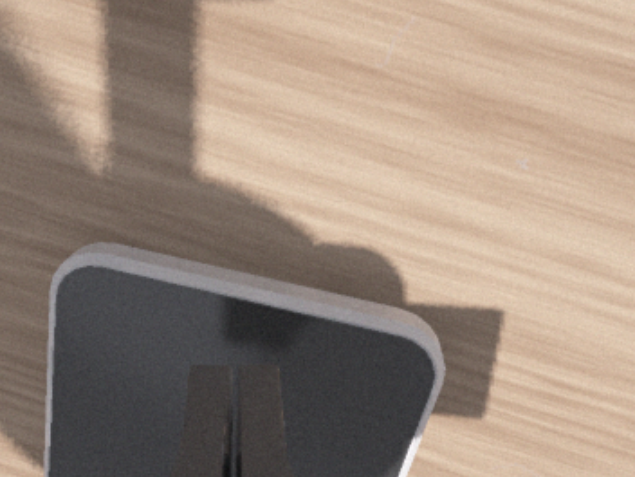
Say whether the phone at (x=134, y=412) is located less than 80 millimeters from the camera that shot this. Write 1 for yes and 0 for no.
0
So how far is the spot at pixel (x=435, y=24) from the phone at (x=134, y=412)? Reply in plain English.
Close to 90 millimeters.
In this picture, how far from the camera is the spot at pixel (x=527, y=152)? Reply in plain English.
Roughly 98 millimeters from the viewpoint.
How far back from the lens is the spot at pixel (x=266, y=187)? Reply in plain English.
The camera is 101 millimeters from the spot at pixel (x=266, y=187).
How far does the spot at pixel (x=266, y=187) sit from the spot at pixel (x=370, y=398)? Reply in plain English.
Somewhere around 44 millimeters.
